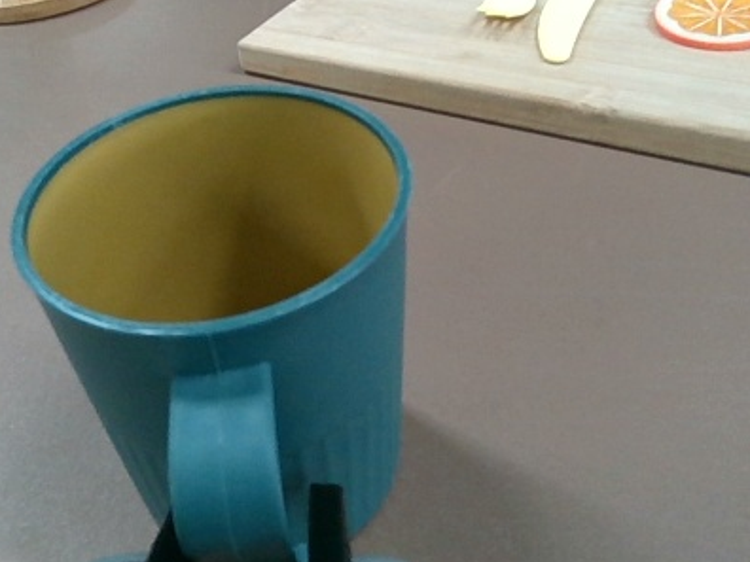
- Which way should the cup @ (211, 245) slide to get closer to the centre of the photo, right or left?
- right
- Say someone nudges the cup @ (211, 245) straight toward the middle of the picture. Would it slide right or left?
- right
